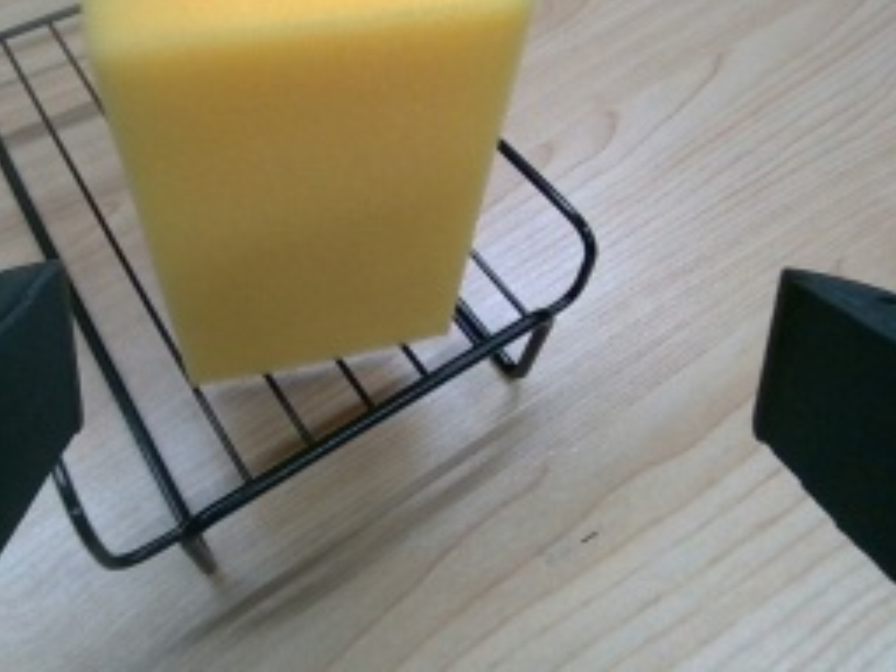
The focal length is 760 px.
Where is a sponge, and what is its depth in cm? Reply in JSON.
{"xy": [306, 33], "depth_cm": 11.6}
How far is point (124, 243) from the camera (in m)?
0.262
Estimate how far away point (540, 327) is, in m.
0.205
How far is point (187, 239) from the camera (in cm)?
14.6
